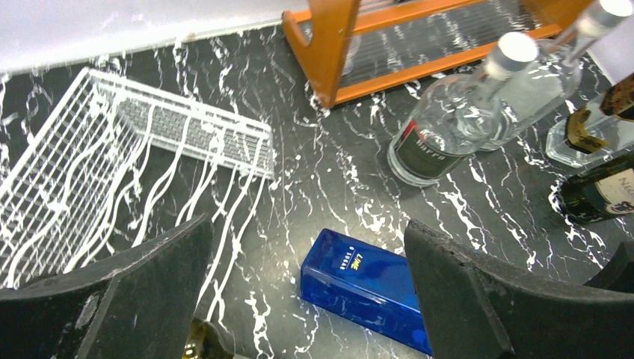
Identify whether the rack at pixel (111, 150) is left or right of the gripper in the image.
I'd say left.
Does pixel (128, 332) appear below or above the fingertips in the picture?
In the picture, pixel (128, 332) is below the fingertips.
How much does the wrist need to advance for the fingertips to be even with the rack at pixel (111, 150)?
About 9.5 inches along the axis.
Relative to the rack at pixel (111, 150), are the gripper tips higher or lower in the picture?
In the picture, the gripper tips appear lower than the rack at pixel (111, 150).
